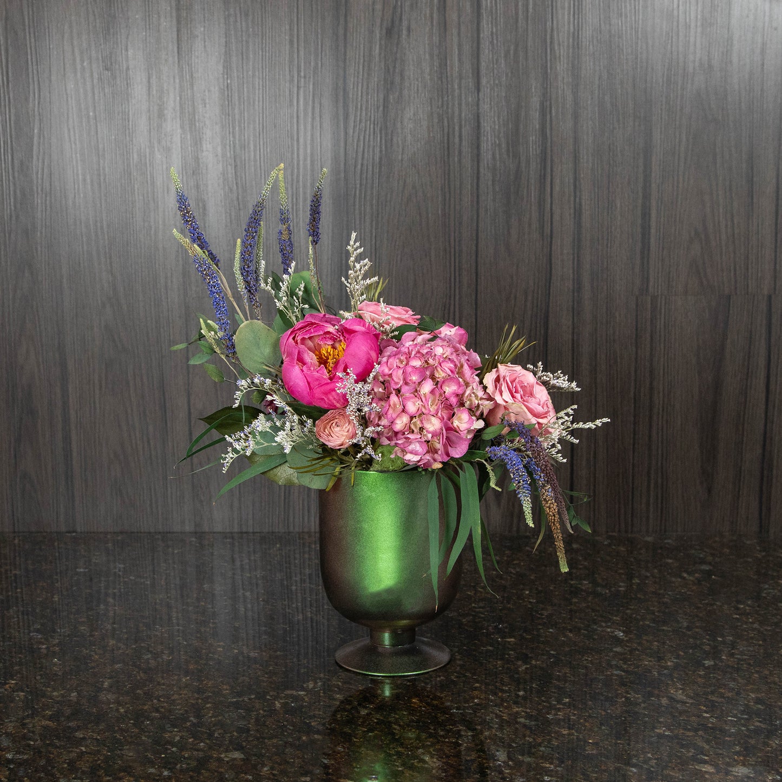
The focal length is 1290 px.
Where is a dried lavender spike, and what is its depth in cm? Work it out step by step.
Position in the image: (253, 247)
Endpoints: (247, 305), (278, 166)
Size in the image = sqrt((278 - 247)**2 + (305 - 166)**2) = 142 px
Real size ~ 14.3 cm
Distance = focal length * real size / size in the image = 1290 * 14.3 / 142 = 129.9 cm
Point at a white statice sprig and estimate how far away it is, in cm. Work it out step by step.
Position in the image: (360, 409)
Endpoints: (351, 369), (372, 459)
Size in the image = sqrt((372 - 351)**2 + (459 - 369)**2) = 92 px
Real size ~ 8.7 cm
Distance = focal length * real size / size in the image = 1290 * 8.7 / 92 = 122.0 cm
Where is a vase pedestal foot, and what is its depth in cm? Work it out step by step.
Position in the image: (393, 655)
Endpoints: (334, 655), (449, 654)
Size in the image = sqrt((449 - 334)**2 + (655 - 654)**2) = 115 px
Real size ~ 12.3 cm
Distance = focal length * real size / size in the image = 1290 * 12.3 / 115 = 138.0 cm
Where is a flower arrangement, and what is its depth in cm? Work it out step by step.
Position in the image: (372, 386)
Endpoints: (174, 233), (587, 527)
Size in the image = sqrt((587 - 174)**2 + (527 - 233)**2) = 507 px
Real size ~ 49.2 cm
Distance = focal length * real size / size in the image = 1290 * 49.2 / 507 = 125.2 cm
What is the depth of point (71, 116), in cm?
180.5
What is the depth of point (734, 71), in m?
1.791
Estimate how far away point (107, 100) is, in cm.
180.2
